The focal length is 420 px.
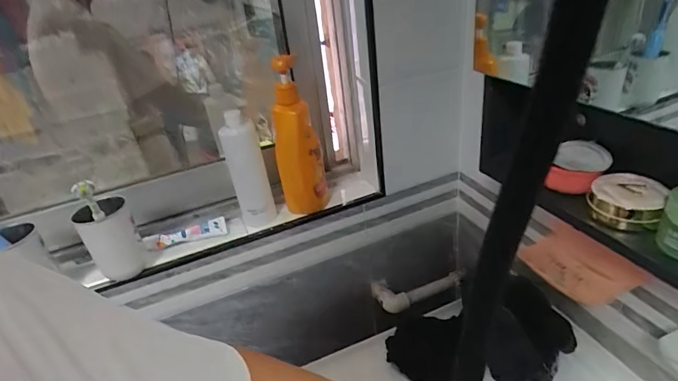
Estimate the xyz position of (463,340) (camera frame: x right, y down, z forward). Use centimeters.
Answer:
(19.2, 23.3, 64.8)

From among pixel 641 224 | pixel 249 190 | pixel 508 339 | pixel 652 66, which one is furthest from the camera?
pixel 652 66

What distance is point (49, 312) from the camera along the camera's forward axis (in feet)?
0.698

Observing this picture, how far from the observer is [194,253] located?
0.723 meters

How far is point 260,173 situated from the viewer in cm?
75.6

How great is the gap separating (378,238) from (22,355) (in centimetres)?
73.2

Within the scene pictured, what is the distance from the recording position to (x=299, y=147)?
0.777m

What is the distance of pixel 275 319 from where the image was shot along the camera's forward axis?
0.869 metres

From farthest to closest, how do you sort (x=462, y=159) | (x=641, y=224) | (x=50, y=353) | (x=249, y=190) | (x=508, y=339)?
(x=462, y=159) > (x=249, y=190) > (x=508, y=339) > (x=641, y=224) > (x=50, y=353)

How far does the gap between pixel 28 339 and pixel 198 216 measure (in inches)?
24.13

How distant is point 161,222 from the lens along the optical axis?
0.821m

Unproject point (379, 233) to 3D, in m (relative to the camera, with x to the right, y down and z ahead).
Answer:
(0.087, 0.092, 0.892)

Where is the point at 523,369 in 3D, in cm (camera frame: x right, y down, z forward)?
(26.1, 25.4, 59.1)

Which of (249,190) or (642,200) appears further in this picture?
(249,190)

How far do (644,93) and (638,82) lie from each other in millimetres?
56

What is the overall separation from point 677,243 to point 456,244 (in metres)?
0.619

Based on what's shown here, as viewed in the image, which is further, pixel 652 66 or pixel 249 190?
pixel 652 66

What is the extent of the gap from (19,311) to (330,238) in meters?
0.646

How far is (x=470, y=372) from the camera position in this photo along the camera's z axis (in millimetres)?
621

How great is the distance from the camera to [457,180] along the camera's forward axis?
35.63 inches

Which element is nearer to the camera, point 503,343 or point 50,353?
point 50,353

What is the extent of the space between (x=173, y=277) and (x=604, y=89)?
3.195 ft

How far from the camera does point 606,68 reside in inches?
35.34
